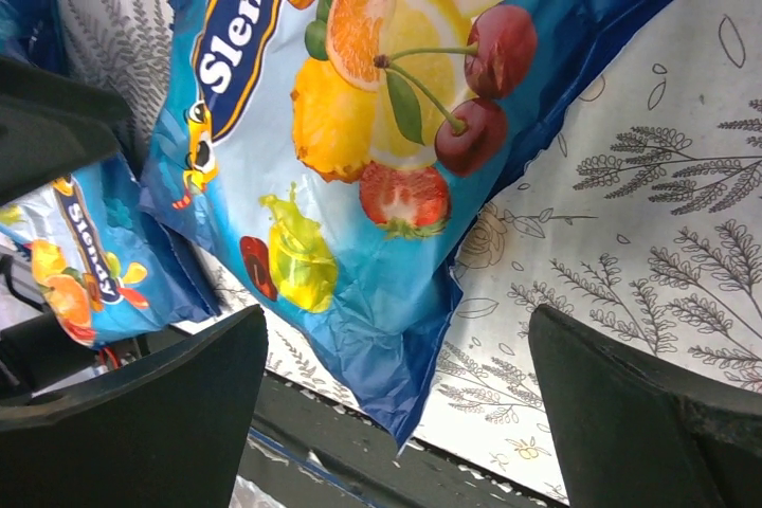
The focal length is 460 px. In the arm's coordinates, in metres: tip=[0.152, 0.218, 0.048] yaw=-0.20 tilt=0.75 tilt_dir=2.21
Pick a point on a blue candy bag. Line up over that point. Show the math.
Blue candy bag: pixel (363, 111)
Spot straight below the gripper: (410, 306)
Gap right in the image ≈ -0.012 m
Gap up in the image ≈ 0.063 m
Image right, in the arm's axes = (cos(yaw), sin(yaw)) = (cos(-0.20), sin(-0.20)) = (0.980, -0.199)
Image up, in the arm's axes = (-sin(yaw), cos(yaw)) = (0.199, 0.980)
Move = gap right × image right + gap up × image up = -0.012 × (0.980, -0.199) + 0.063 × (0.199, 0.980) = (0.001, 0.064) m
Target = tip + move = (0.152, 0.218) + (0.001, 0.064) = (0.153, 0.282) m
Distance to move = √(0.001² + 0.064²) = 0.064 m
Lined up before the move (within 0.02 m)? 0.064 ≥ 0.02, so no
